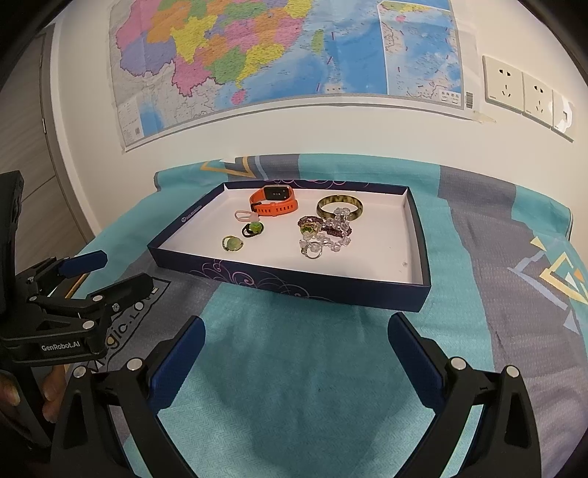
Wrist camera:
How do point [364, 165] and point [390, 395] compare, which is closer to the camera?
point [390, 395]

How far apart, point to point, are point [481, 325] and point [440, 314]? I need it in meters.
0.04

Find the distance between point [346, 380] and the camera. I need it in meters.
0.13

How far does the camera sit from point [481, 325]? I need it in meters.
0.13

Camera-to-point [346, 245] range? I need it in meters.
0.24

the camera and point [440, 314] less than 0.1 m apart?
No

